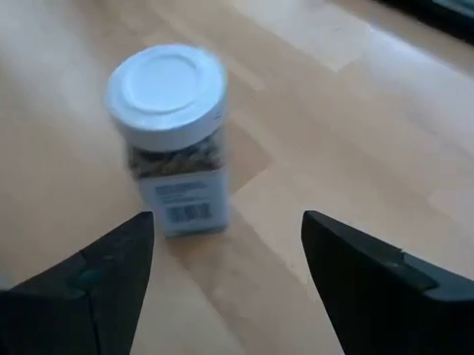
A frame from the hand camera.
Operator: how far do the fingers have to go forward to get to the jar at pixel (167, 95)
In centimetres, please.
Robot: 2.8 centimetres
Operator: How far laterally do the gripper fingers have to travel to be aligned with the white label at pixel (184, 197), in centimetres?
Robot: left 1.6 centimetres
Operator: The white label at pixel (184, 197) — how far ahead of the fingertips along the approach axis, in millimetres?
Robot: 47 millimetres
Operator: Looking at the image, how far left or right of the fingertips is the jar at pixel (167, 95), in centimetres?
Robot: left 2.1 centimetres
